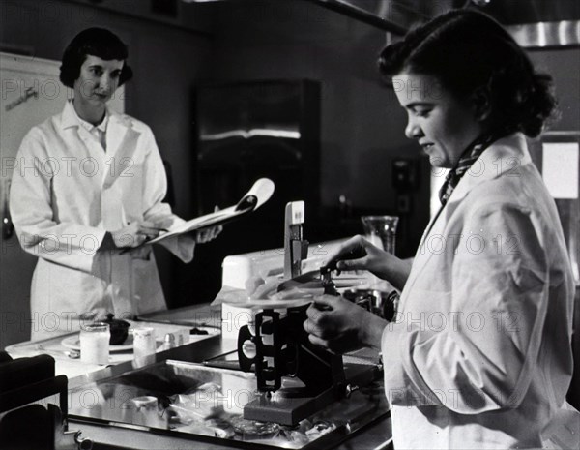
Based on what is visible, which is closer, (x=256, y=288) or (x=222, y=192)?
(x=256, y=288)

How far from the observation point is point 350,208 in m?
5.87

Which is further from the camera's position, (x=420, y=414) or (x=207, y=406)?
(x=207, y=406)

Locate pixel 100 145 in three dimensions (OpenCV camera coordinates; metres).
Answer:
(-0.71, -0.30, 3.00)

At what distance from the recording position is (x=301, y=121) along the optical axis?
531 cm

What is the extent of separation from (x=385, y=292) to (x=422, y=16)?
3.15ft

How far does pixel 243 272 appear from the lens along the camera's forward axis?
2650mm

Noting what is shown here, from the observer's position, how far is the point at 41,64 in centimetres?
275

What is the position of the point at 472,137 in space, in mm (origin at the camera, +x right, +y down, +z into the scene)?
(356, -170, 1576)

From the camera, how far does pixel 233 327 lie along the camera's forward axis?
107 inches

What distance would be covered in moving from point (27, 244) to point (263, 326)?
4.24 feet

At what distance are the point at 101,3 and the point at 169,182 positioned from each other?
0.86 metres

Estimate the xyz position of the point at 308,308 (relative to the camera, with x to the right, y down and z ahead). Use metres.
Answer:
(0.04, 0.17, 1.67)

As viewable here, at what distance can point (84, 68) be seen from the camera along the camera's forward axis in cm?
288

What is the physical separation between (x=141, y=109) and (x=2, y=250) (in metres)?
0.95

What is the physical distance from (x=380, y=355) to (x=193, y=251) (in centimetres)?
133

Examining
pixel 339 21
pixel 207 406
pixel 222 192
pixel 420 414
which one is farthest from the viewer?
pixel 339 21

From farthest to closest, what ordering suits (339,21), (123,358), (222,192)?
(339,21)
(222,192)
(123,358)

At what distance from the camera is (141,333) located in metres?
2.44

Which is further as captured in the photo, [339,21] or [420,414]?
[339,21]

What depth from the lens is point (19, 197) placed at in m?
2.67

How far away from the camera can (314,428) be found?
1.80 metres

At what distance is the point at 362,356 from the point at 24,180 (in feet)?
4.13
